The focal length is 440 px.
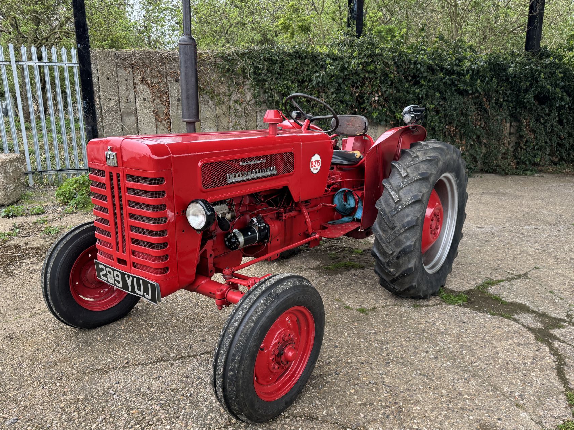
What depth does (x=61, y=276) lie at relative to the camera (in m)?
2.73

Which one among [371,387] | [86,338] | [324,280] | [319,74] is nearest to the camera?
[371,387]

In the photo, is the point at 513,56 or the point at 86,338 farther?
the point at 513,56

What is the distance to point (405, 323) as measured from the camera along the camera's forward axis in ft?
10.2

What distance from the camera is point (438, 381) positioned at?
96.9 inches

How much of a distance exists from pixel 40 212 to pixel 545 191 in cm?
763

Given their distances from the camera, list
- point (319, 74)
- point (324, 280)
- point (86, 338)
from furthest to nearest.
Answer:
point (319, 74) > point (324, 280) > point (86, 338)

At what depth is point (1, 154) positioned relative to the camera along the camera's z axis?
6.29m

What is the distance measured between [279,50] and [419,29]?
10.3 feet

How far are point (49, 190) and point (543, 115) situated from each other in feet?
29.2

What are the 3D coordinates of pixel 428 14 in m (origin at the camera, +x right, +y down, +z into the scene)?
(3.59, -5.11, 11.52)

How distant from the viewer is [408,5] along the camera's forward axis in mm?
11715

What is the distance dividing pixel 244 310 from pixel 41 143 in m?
9.53

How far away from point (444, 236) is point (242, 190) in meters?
2.10

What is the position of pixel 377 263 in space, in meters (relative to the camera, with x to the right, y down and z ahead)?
(0.65, 0.35, 3.18)

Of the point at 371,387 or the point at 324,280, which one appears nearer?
the point at 371,387

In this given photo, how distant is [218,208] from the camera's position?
96.8 inches

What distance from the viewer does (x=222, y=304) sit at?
240 centimetres

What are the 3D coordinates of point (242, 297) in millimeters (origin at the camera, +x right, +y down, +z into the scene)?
(-213, 395, 2103)

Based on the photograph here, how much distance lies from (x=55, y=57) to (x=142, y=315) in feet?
17.4

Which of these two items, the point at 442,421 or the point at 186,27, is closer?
the point at 442,421

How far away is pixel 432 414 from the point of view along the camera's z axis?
2.20 metres

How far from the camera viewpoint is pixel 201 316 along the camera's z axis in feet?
10.4
